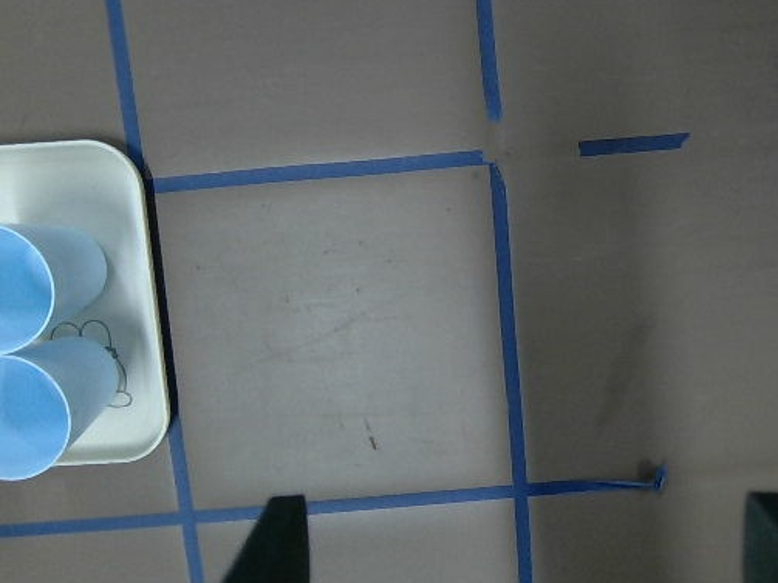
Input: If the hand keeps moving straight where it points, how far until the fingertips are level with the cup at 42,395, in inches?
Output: around 11.5 in
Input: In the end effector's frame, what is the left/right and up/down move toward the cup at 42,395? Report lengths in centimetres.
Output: left: 29.0 cm / down: 7.0 cm
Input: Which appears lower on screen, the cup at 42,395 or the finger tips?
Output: the finger tips
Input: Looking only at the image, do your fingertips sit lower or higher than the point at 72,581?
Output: higher
